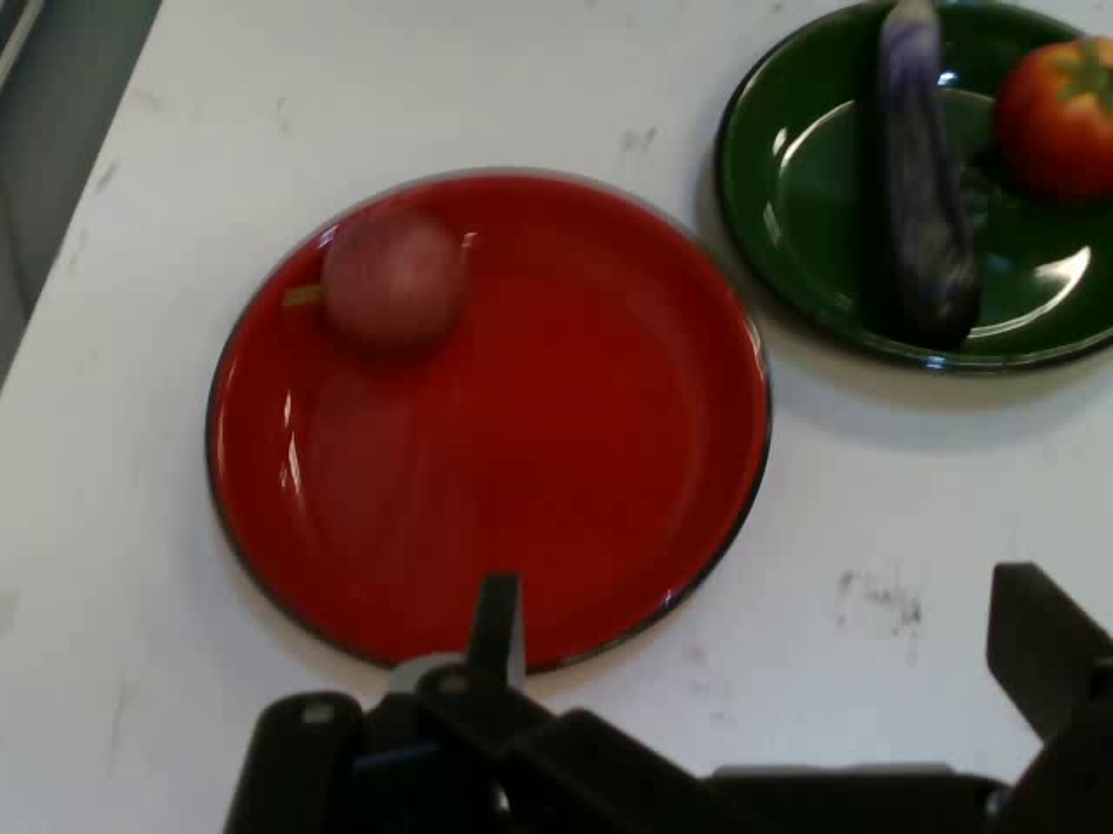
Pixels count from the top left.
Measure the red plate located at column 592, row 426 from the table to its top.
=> Its top is 0.034 meters up.
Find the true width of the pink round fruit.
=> Just about 0.065 meters.
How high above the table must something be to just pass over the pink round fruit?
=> Its top is 0.057 meters up.
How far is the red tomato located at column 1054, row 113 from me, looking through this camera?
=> Roughly 0.484 meters.
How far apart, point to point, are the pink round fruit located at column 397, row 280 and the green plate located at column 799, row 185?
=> Looks like 0.214 meters.
